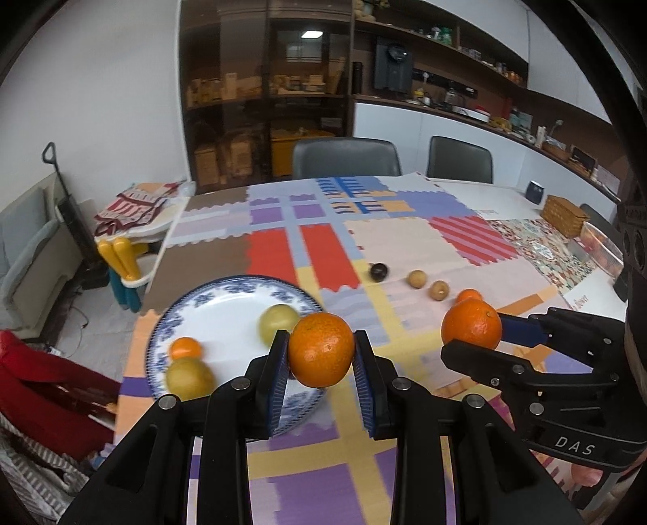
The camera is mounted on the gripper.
Next, the distance between the spot at (450, 290) and the spot at (314, 231). (in m) Tell me briefly. -> A straight line from the spot at (450, 290) to the spot at (314, 231) would be 0.255m long.
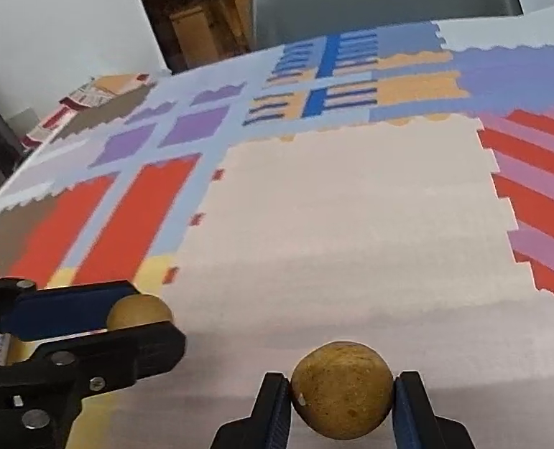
Next, the distance between the spot at (125, 251) and the spot at (103, 67). (in m) Tell me briefly. -> A straight line from the spot at (125, 251) to the spot at (103, 67) would be 1.573m long.
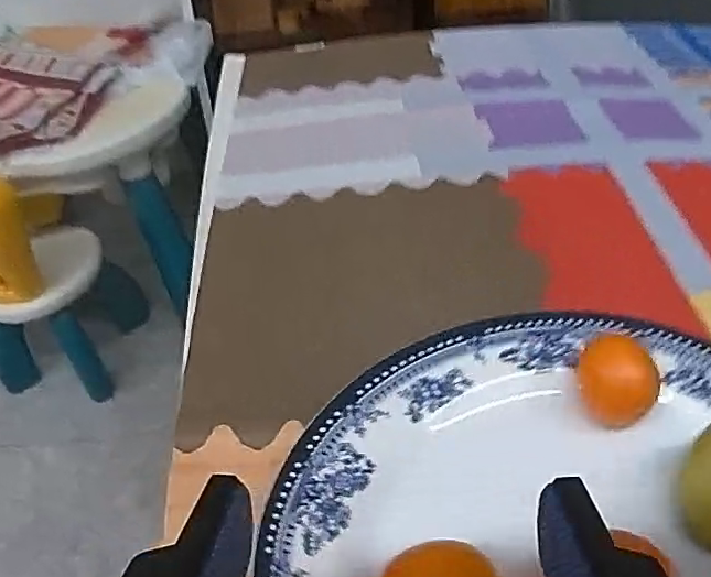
Next, the distance between the spot at (430, 478) and the spot at (376, 124). (in m) Tell me briefly. -> A straight line from the spot at (430, 478) to the spot at (376, 124) would be 0.278m long.
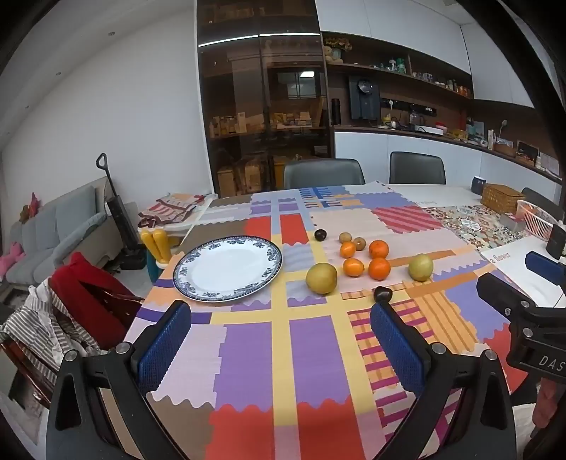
Next, the distance between the spot at (401, 390) and the spot at (124, 279). (in m) Tell me briefly. -> A straight line from the spot at (401, 390) to the spot at (124, 279) would be 2.113m long.
